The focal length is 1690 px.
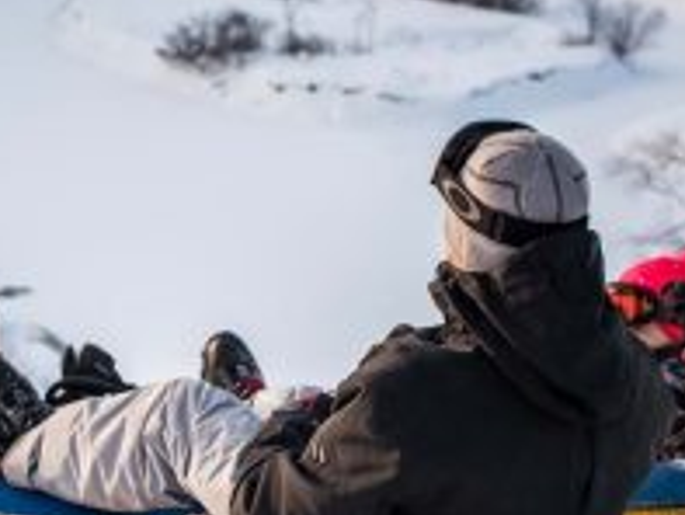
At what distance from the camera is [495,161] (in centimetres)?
397

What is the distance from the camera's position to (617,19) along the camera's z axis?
236 feet

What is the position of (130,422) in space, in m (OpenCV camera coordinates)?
(-0.62, 0.48, 4.92)

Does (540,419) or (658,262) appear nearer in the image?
(540,419)

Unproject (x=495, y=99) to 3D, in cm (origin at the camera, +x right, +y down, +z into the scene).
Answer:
(544, -573, 6302)

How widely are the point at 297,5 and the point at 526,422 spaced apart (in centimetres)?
7323

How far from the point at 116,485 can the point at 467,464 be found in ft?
4.47

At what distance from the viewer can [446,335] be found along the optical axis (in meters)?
4.15

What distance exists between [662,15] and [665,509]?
71.3 meters

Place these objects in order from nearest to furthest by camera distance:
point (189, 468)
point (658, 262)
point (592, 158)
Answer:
point (189, 468) → point (658, 262) → point (592, 158)

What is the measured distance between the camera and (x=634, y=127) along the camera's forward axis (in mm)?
56591

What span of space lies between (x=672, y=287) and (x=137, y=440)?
250 cm

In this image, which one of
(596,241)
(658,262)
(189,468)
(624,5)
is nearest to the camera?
(596,241)

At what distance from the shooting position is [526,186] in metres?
3.95

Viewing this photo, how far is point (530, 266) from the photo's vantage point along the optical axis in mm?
3944

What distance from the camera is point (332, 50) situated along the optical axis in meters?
68.7

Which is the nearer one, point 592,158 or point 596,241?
point 596,241

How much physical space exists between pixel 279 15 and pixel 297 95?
1209 cm

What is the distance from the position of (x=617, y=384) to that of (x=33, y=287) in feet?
118

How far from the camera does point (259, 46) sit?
230 ft

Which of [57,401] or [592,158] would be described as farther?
[592,158]

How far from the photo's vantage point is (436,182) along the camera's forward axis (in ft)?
13.4

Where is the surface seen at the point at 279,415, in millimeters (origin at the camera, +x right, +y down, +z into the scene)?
(-165, 416, 4470)
